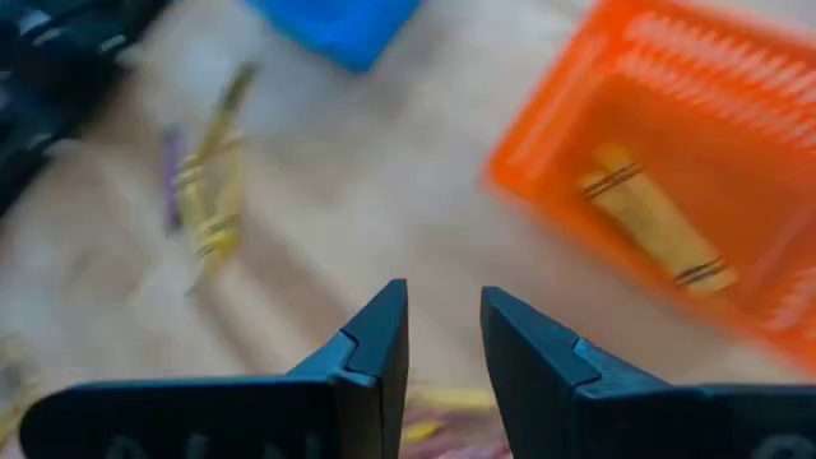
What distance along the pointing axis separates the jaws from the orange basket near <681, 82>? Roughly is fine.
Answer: Around 13 cm
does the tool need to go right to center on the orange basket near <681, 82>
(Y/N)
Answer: Y
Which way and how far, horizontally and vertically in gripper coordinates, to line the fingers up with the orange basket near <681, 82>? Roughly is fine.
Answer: 13 cm right / 5 cm up
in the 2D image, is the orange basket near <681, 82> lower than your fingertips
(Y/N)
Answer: N
